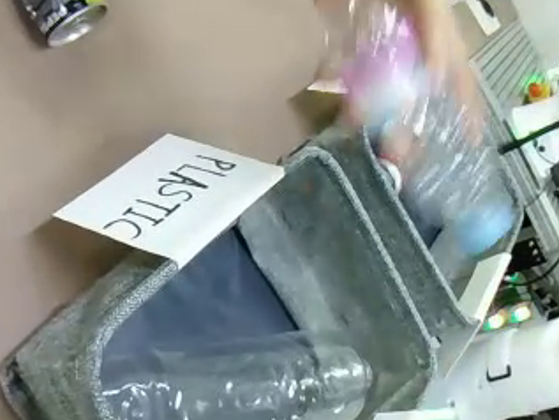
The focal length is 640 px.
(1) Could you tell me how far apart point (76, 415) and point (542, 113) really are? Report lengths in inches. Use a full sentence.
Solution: The real-world distance between point (76, 415) and point (542, 113) is approximately 65.5 in.
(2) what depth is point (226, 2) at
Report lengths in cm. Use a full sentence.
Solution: The range from the camera to point (226, 2) is 64.9 cm.
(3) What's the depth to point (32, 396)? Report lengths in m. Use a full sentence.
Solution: In this image, the depth of point (32, 396) is roughly 0.333 m.
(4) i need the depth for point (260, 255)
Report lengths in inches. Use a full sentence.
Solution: Point (260, 255) is at a depth of 20.9 in.
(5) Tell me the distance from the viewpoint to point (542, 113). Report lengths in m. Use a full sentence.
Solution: The distance between the lens and point (542, 113) is 1.687 m.
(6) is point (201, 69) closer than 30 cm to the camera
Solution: No.
